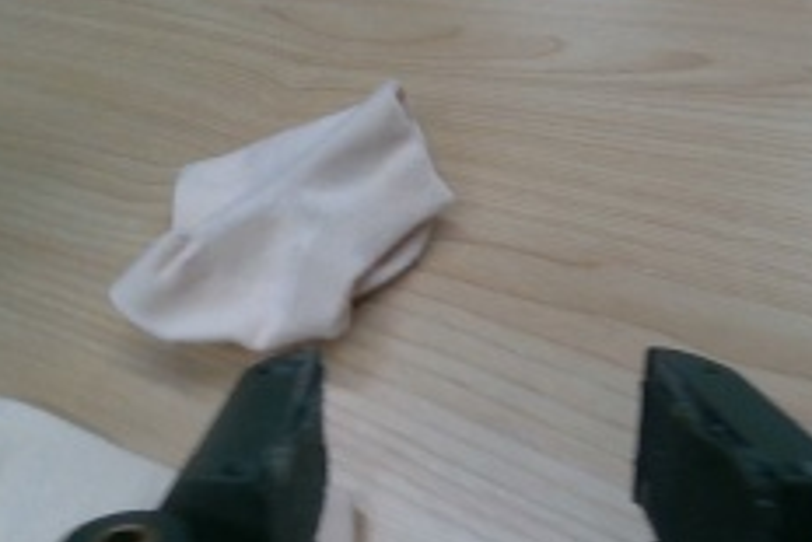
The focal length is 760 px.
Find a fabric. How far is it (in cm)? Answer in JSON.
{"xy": [302, 215], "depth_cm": 22.3}
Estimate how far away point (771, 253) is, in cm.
19.9
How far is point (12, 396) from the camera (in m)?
0.228
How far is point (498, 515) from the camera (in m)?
0.173
